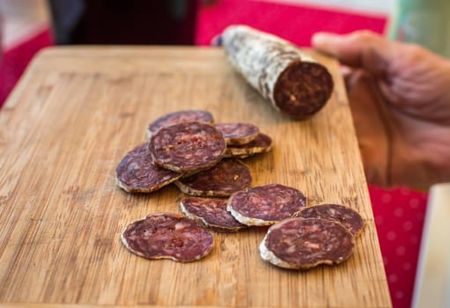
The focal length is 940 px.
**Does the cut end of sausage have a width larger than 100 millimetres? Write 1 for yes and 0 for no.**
0

